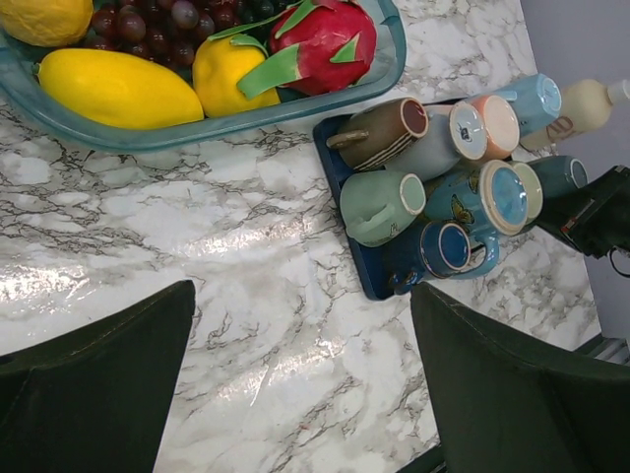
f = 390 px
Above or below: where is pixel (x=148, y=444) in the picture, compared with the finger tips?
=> Below.
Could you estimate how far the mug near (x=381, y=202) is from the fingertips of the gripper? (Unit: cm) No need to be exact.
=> Around 25 cm.
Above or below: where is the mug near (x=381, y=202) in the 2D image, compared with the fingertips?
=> Above.
